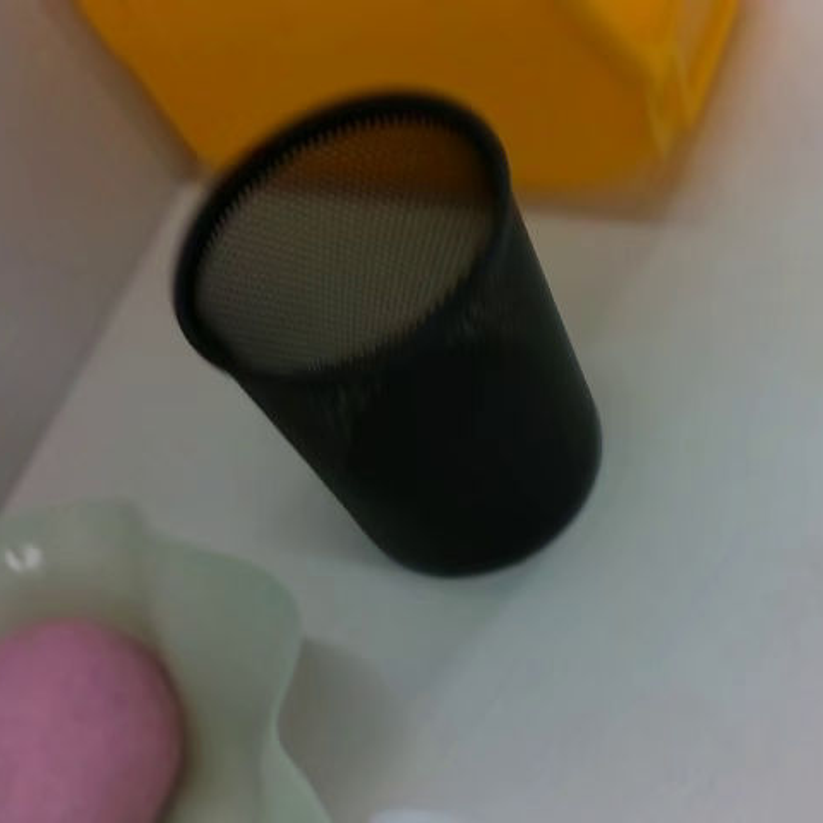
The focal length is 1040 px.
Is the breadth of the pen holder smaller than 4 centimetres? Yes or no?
no
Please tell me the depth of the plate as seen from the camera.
The depth is 26 centimetres.
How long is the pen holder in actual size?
It's about 13 centimetres long.
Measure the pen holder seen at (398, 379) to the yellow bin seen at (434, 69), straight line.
I get 14 centimetres.
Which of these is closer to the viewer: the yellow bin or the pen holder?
The pen holder sits closer.
